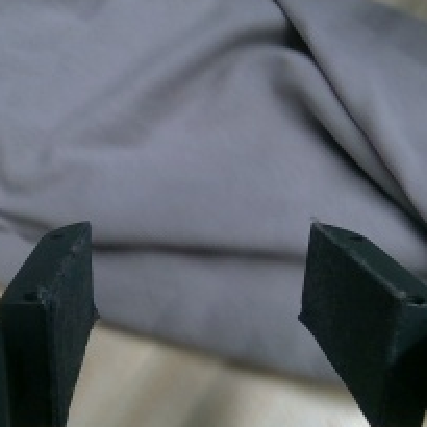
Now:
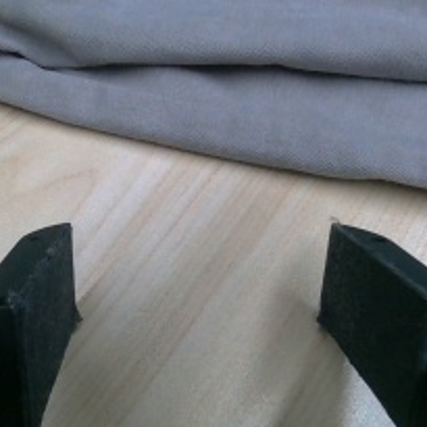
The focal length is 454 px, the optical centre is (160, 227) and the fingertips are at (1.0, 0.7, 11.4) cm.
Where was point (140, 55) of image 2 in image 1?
[124, 240]
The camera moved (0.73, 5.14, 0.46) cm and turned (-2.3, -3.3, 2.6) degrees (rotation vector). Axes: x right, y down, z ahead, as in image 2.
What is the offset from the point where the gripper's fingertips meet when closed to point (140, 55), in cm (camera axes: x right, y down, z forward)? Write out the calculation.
Same point in image 1: (124, 240)
Lens distortion: small
Corrected for the turn = (124, 240) rotated by (2.3, 3.3, -2.6) degrees = (150, 223)
Shift in y = 223 - 55 = 168 px
Pixels from centre = 223 - 227 = -4 px
Depth = (focal length * move down - pixels from centre * move ahead) / shift = (454 * 5.14 - (-4) * 0.46) / 168 = (2333.56 - (-1.84)) / 168 = 2335.4 / 168 = 13.9 cm
Right of the camera = (x - centre x) * depth / focal length = (140 - 160) * 13.9 / 454 = -0.6 cm
Down from the camera = (y - centre y) * depth / focal length = (55 - 227) * 13.9 / 454 = -5.3 cm
Offset = (right, down, depth) - fingertips = (-0.6, -5.3, 13.9) - (1.0, 0.7, 11.4) = (-1.6, -6.0, 2.5) cm
Between the fingers? no
